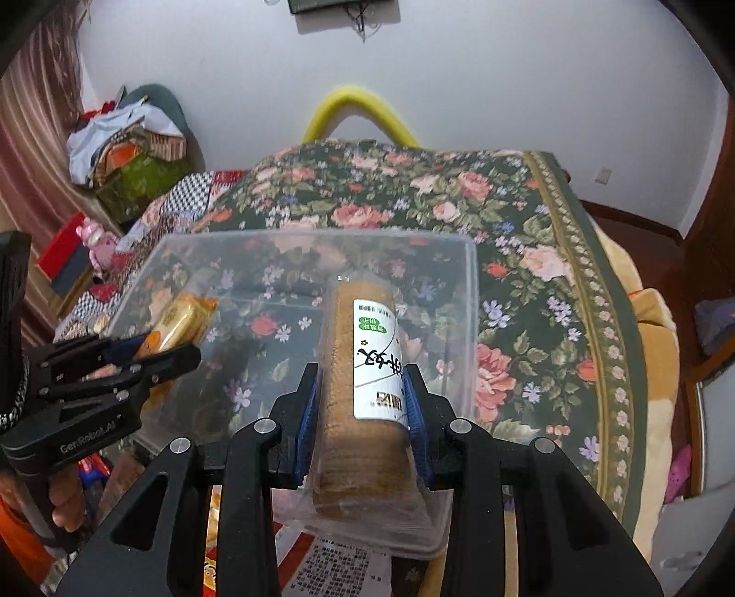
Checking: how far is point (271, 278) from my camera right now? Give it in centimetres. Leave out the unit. 23.1
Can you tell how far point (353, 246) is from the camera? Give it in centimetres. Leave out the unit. 17.4
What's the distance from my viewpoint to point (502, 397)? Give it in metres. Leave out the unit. 0.162
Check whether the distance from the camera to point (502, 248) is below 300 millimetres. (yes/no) yes
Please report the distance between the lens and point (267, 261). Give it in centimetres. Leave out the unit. 20.9
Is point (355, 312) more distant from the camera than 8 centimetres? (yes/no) yes
